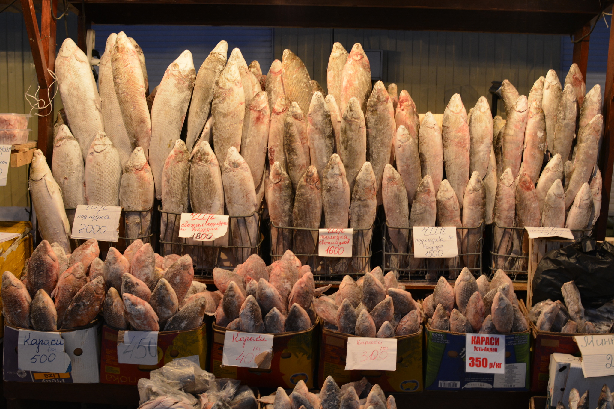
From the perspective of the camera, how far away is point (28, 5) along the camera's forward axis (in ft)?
6.60

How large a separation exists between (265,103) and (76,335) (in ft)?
4.09

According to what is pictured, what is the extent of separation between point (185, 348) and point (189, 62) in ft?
4.45

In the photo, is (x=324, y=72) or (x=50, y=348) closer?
(x=50, y=348)

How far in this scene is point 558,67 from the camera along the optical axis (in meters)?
4.18

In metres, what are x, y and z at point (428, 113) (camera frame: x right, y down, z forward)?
(0.58, -0.44, 2.21)

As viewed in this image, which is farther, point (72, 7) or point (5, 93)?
point (5, 93)

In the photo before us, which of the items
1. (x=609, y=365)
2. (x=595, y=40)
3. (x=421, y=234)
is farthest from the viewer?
(x=595, y=40)

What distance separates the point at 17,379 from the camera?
1658 mm

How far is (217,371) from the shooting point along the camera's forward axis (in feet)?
5.44

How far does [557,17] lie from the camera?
233 centimetres

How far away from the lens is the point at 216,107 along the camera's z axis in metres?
2.12

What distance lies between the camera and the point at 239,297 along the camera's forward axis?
1642mm

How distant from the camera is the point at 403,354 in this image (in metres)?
1.61

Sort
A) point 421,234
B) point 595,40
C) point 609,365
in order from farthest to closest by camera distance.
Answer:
1. point 595,40
2. point 421,234
3. point 609,365

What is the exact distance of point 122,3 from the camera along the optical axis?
7.40ft

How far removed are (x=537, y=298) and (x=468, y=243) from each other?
38 centimetres

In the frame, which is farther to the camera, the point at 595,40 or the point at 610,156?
the point at 595,40

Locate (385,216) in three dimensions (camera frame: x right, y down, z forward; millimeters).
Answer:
(366, 57, 2150)

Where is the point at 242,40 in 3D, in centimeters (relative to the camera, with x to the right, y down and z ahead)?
(-59, -151, 423)

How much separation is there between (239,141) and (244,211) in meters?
0.34

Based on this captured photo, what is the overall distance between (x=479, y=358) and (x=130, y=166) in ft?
5.38

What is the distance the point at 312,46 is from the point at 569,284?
3.13m
